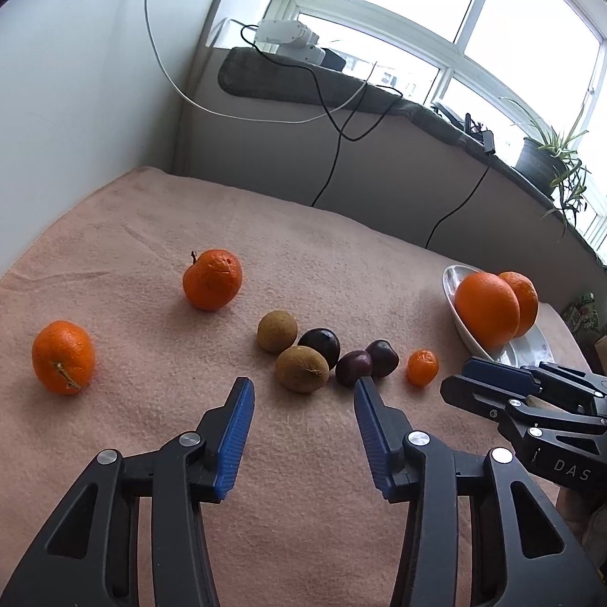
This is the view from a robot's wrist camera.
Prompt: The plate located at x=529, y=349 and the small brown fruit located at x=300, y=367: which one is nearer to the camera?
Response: the small brown fruit

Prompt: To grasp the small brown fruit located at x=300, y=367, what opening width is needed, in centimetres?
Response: about 3.0 cm

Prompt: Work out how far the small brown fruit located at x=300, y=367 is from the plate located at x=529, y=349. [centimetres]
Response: about 29.8 cm

